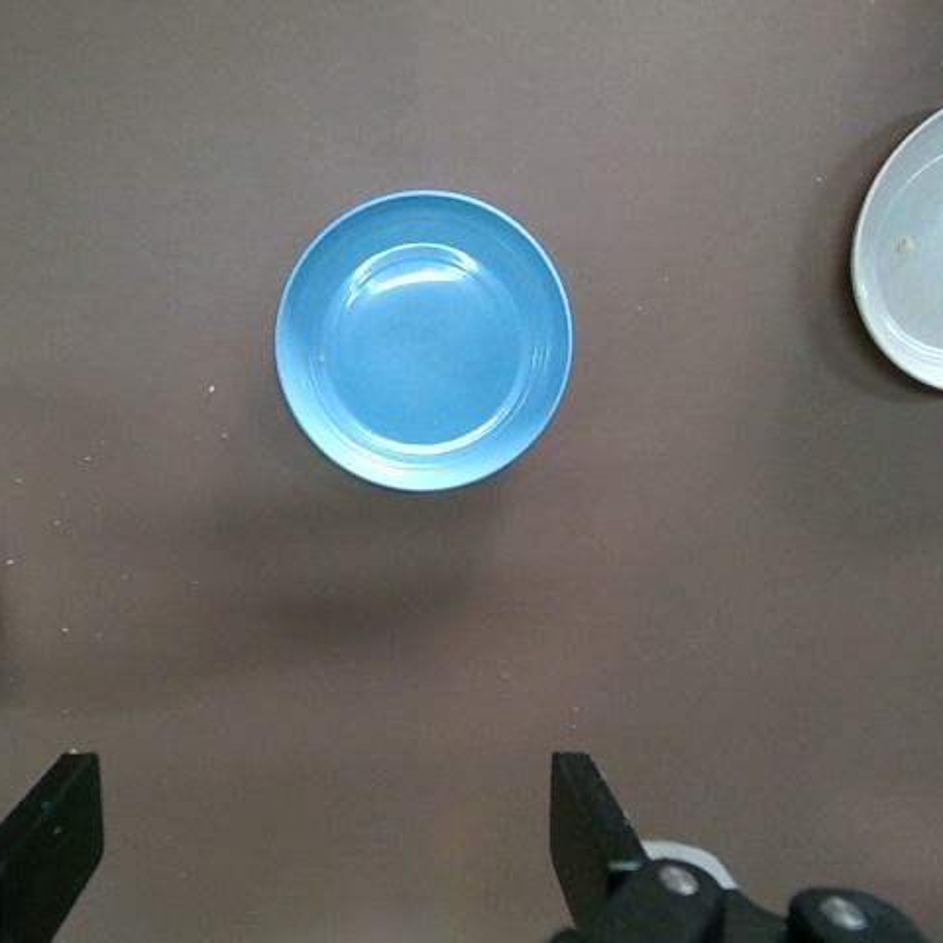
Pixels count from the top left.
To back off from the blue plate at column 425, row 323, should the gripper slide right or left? Left.
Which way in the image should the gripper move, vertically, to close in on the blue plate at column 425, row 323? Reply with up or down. Up.
